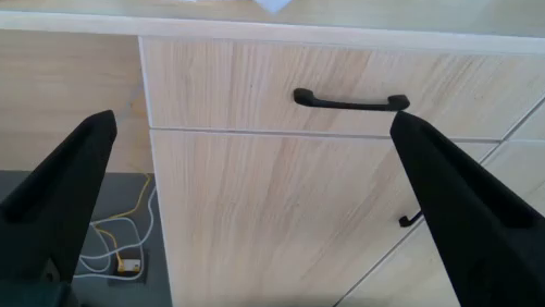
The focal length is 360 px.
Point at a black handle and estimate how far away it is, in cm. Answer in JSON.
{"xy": [304, 97], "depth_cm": 37.6}
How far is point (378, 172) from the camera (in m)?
0.503
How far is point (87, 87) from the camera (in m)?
1.015
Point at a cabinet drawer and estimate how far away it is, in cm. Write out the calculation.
Location: (222, 82)
Edge pixels: (146, 82), (541, 96)
Size in pixels = √((541 - 146)² + (96 - 82)²) = 395 px
Physical size ≈ 43.4 cm
Depth = focal length · physical size / size in pixels = 360 · 43.4 / 395 = 39.6 cm
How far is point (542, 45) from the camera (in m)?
0.346
